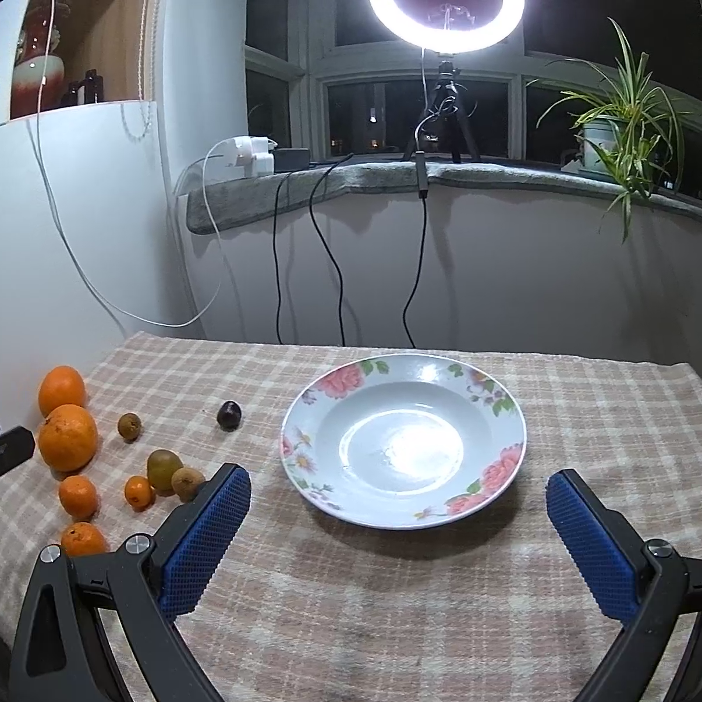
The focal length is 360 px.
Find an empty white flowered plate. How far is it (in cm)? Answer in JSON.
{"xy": [329, 483], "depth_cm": 22.4}
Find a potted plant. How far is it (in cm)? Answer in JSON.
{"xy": [619, 134], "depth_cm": 31.6}
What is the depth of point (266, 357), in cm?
39.2
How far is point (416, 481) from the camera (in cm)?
24.2
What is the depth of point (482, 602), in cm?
16.7
